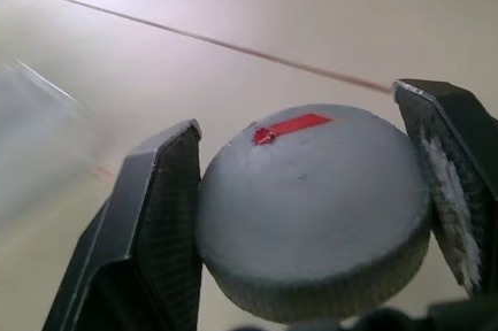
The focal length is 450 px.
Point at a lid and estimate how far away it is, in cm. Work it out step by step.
Pixel: (313, 209)
Edges: (196, 224), (430, 202)
Span in pixels = √((430 - 196)² + (224 - 202)²) = 235 px
Real span ≈ 4.2 cm
Distance from the camera = focal length × real span / span in pixels = 450 × 4.2 / 235 = 8.0 cm
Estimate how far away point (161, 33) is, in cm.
36.0
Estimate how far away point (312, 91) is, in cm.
24.6
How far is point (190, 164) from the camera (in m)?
0.093
